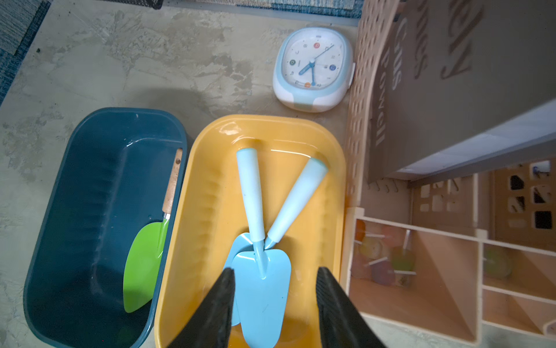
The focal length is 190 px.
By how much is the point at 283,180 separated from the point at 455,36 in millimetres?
192

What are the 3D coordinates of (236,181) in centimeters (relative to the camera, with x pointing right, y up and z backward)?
(-5.2, -1.1, -26.8)

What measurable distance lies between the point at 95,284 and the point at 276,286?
254 millimetres

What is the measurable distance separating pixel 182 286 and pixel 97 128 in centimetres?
22.6

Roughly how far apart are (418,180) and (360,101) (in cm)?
10.4

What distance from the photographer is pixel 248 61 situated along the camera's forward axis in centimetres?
30.5

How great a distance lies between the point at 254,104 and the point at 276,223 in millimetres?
164

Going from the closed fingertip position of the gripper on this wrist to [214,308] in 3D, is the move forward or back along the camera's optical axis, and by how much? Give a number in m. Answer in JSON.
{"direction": "back", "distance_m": 0.026}

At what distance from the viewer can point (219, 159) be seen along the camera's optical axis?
0.259 m

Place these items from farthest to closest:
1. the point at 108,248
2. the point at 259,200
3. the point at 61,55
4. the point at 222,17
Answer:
the point at 61,55, the point at 222,17, the point at 108,248, the point at 259,200

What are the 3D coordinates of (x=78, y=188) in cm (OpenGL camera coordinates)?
(-26.1, -2.0, -25.9)

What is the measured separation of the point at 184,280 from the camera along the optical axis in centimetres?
21.6

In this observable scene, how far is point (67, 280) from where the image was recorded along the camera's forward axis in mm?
247

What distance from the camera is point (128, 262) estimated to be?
0.261m

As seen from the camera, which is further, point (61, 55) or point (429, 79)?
point (61, 55)

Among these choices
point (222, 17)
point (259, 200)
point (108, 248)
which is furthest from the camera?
point (222, 17)

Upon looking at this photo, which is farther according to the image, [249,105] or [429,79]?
[249,105]

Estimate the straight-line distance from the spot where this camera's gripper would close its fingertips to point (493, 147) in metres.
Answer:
0.139

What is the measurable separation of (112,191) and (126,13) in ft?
1.040

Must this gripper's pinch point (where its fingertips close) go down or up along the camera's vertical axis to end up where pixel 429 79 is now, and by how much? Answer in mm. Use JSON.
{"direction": "up", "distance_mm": 108}

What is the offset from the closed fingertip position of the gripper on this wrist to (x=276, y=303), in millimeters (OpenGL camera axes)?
(1, -83, -118)

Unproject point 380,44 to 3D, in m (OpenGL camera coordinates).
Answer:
(0.081, 0.090, -0.148)

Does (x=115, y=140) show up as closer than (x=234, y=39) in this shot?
Yes

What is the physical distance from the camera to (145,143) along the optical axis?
0.302 meters

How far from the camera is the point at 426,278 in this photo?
184 mm

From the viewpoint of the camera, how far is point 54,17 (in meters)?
0.396

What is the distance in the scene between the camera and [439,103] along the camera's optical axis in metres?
0.118
